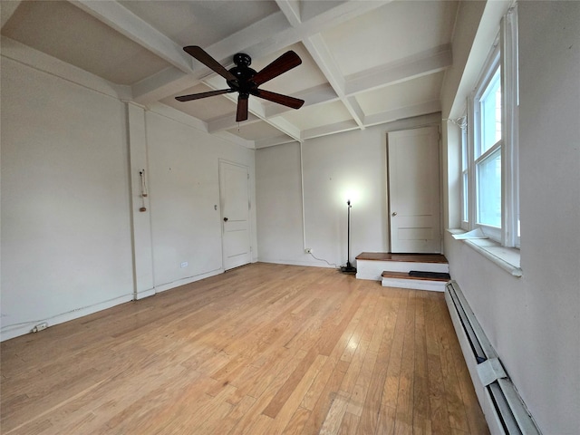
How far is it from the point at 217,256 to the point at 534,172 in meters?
4.39

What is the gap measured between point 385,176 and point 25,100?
4875 mm

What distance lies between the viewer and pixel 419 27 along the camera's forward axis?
2.14 metres

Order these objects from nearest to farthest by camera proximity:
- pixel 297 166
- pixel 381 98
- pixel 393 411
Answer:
pixel 393 411, pixel 381 98, pixel 297 166

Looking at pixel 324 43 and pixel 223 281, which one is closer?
pixel 324 43

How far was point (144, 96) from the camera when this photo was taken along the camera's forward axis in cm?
292

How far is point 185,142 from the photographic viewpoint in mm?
3838

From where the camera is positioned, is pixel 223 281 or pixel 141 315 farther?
pixel 223 281

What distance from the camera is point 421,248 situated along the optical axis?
3865 mm

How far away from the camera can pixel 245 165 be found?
202 inches

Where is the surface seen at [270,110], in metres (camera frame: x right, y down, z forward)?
(-0.32, -1.75, 3.61)

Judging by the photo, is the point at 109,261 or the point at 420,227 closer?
the point at 109,261

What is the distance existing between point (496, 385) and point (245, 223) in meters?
4.62

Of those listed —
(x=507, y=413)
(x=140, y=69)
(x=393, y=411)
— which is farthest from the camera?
(x=140, y=69)

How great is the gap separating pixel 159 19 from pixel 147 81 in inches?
42.6

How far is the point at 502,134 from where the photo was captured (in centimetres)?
136

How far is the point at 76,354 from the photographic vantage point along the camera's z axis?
73.9 inches

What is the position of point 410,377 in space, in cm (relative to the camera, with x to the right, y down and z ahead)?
(79, 106, 146)

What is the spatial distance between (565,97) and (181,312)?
10.7ft

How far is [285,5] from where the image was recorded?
5.71ft

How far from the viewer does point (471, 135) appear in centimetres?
222

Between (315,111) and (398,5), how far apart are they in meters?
1.99

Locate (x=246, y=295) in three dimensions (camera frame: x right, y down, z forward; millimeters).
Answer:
(-619, 1105, 3121)
